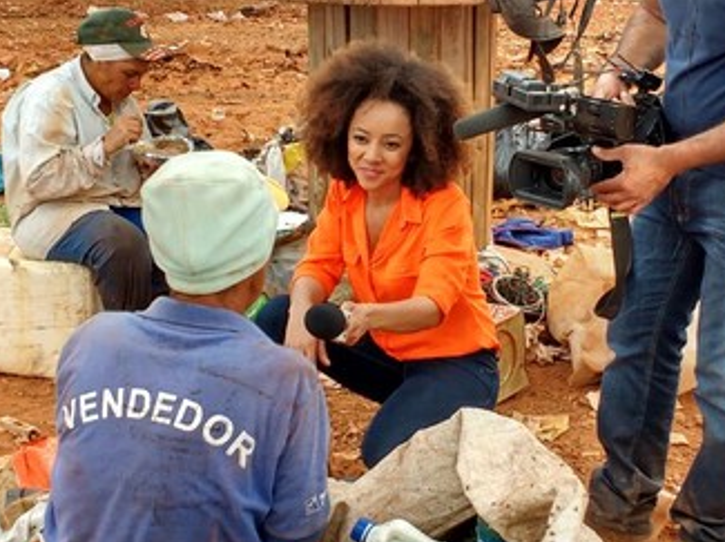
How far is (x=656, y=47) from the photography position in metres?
3.41

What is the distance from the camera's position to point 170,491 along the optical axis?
2184 millimetres

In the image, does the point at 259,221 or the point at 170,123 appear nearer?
the point at 259,221

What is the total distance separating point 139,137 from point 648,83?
202 cm

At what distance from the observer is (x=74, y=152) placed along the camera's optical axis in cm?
445

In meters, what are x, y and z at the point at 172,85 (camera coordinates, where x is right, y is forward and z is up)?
(-1.39, 9.24, 1.36)

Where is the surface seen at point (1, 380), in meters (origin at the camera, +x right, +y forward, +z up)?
(-1.36, 4.77, -0.41)

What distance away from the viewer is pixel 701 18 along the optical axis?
2942mm

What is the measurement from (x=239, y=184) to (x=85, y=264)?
2.44 m

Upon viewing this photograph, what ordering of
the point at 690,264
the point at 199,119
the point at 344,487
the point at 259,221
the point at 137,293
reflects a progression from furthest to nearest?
the point at 199,119 → the point at 137,293 → the point at 690,264 → the point at 344,487 → the point at 259,221

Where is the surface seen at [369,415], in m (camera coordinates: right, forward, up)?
(0.02, 4.60, -0.53)

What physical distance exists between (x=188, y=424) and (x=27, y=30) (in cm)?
941

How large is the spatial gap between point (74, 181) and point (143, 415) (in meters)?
2.46

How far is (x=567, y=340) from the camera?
16.3ft

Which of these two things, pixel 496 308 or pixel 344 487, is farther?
pixel 496 308

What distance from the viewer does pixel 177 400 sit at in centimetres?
215

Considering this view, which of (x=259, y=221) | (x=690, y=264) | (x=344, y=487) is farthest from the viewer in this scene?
(x=690, y=264)

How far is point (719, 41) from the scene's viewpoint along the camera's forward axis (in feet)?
9.60

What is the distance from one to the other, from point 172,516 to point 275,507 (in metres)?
0.20

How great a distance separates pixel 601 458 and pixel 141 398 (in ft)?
8.06

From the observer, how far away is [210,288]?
222 centimetres

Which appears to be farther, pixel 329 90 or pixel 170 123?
pixel 170 123

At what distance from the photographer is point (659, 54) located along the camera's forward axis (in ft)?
11.2
